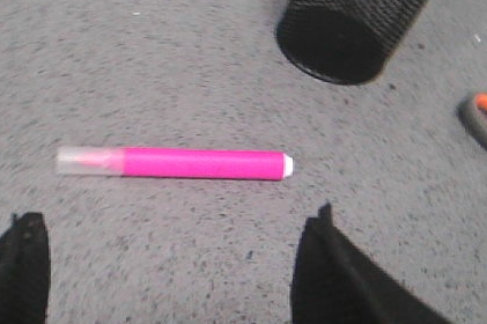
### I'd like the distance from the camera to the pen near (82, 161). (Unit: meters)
Looks like 0.305m.

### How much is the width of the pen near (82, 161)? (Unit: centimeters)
About 1.6cm.

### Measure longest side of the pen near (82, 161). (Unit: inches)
Maybe 5.2in.

